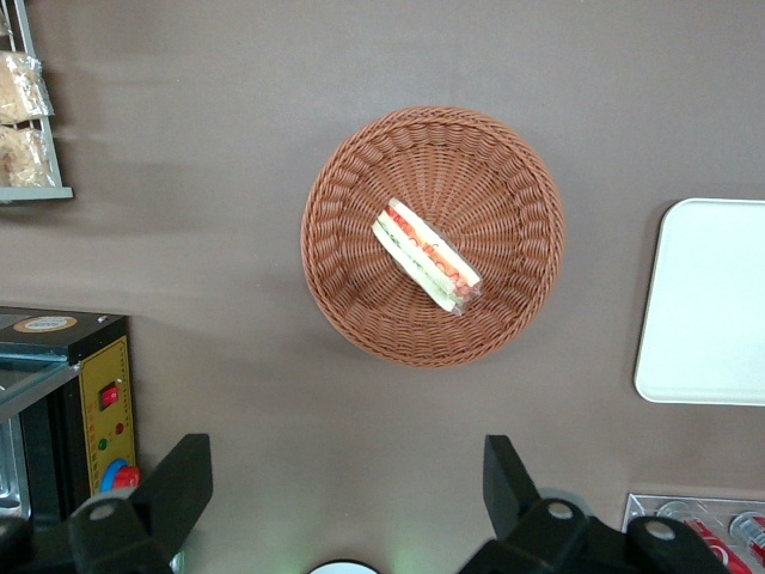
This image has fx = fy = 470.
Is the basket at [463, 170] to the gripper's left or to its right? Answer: right
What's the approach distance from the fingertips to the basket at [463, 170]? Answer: 0.399 meters
